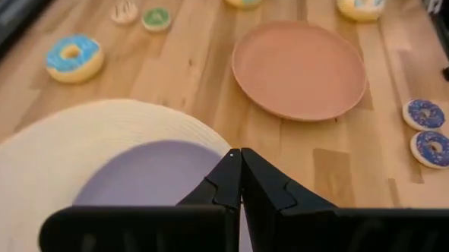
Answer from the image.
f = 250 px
Query: Is this statement false or true: the blue-iced donut @ 423,114 is not to the left of the large blue donut @ 64,65?
(A) true
(B) false
Result: A
Query: In image coordinates where x increases rightward, what sign, negative or positive, does the horizontal displacement from the blue-iced donut @ 423,114 to the large blue donut @ 64,65 have?
(A) negative
(B) positive
Result: A
